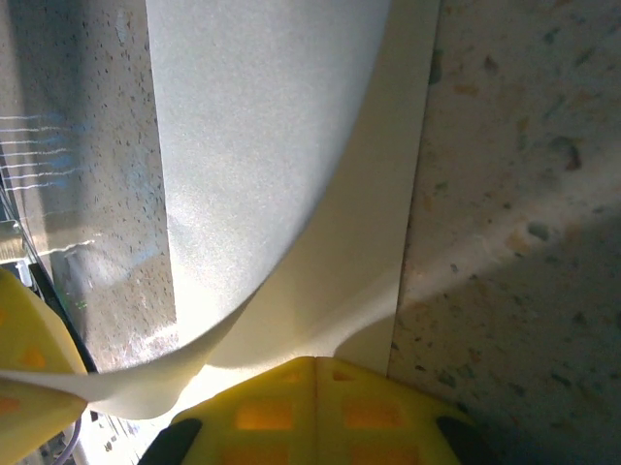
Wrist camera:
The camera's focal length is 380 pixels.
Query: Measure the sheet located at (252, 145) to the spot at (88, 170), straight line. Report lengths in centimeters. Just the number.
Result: 15.5
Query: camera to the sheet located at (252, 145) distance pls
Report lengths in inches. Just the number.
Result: 3.6
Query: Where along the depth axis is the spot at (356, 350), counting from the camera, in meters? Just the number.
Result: 0.083
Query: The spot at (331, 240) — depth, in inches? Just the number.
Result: 3.2
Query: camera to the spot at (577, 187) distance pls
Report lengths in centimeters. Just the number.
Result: 4.7
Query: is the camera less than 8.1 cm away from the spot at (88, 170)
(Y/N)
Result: N
